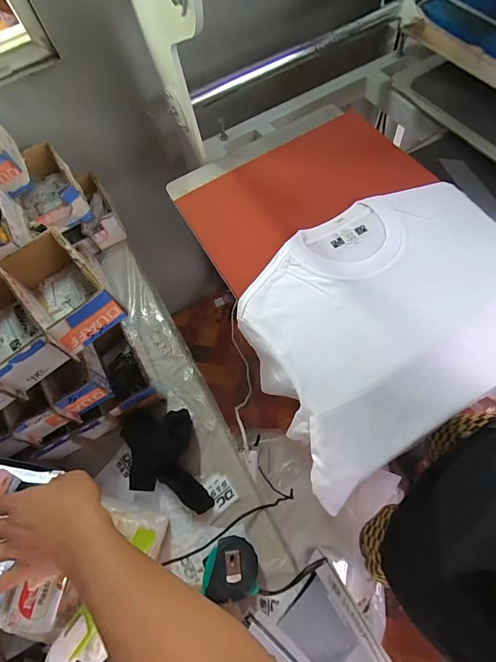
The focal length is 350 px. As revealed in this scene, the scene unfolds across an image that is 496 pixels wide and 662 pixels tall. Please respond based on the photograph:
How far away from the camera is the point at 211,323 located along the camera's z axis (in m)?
1.483

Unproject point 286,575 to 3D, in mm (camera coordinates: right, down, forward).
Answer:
(53, 333, 506)

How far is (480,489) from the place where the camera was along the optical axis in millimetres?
327

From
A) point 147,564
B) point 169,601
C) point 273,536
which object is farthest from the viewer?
point 273,536

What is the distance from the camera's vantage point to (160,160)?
87.7 cm

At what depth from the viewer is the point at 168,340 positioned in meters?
0.664

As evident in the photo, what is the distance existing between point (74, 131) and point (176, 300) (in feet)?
2.246

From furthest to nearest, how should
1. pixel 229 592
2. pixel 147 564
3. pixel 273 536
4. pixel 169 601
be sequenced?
1. pixel 273 536
2. pixel 229 592
3. pixel 147 564
4. pixel 169 601

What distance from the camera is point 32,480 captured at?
47.1 centimetres

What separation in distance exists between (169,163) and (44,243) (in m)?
0.495

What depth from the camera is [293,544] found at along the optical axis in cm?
81.4

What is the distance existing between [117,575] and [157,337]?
0.411 meters

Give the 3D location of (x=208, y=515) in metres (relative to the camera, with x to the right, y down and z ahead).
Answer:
(-0.057, 0.271, 0.542)

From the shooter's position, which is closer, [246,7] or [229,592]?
[229,592]

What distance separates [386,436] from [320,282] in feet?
0.744

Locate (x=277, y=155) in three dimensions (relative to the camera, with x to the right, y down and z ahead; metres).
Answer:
(0.055, -0.327, 0.632)

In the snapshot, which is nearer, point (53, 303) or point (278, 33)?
point (53, 303)

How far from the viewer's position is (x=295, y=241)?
553 millimetres

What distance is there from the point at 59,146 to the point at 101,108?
0.130 meters

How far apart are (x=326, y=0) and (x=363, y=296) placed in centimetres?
66.7

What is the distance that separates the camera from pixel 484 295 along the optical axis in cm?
50.9

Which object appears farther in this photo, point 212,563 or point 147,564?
point 212,563

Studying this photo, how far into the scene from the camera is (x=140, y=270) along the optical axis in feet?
2.408
